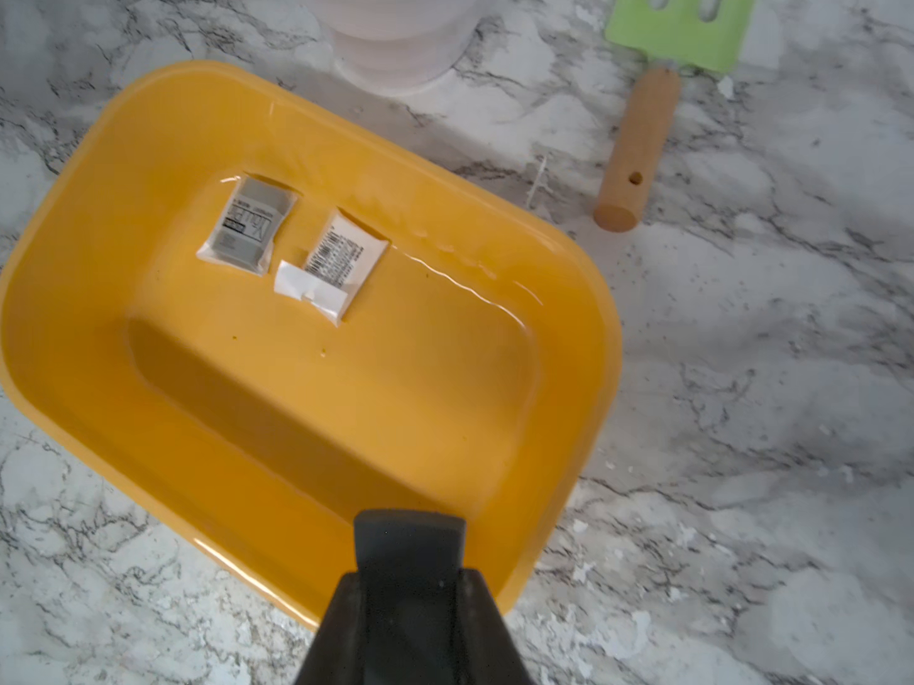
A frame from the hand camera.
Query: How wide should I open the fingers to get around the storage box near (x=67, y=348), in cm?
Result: 16.6 centimeters.
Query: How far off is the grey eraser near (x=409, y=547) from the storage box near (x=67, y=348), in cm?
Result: 19.8 centimeters.
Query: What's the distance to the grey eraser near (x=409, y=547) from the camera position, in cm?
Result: 9.1 centimeters.
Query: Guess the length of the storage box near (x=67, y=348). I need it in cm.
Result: 24.4 centimeters.
